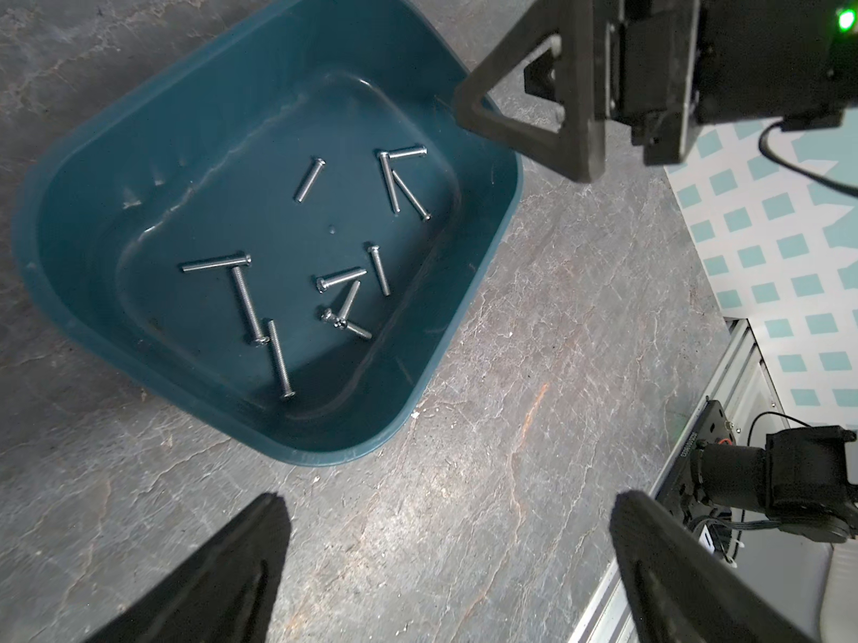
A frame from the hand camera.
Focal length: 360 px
### if the hand moves 0.059 meters straight ahead, does it still fall short of the storage box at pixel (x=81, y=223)
Answer yes or no.
yes

### Is the screws at a distance of less than 0.3 meters from the tips of the gripper fingers? Answer yes or no.
yes

### is the storage box on the gripper's right side
Answer yes or no.
no

